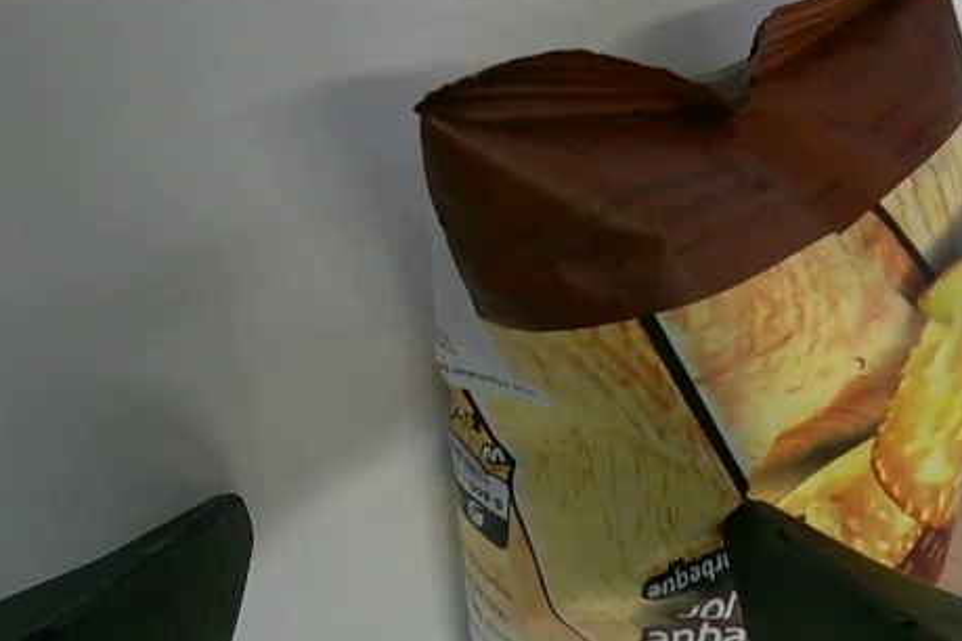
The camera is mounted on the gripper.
From the end effector fingertips to the bag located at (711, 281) it is 2 inches.
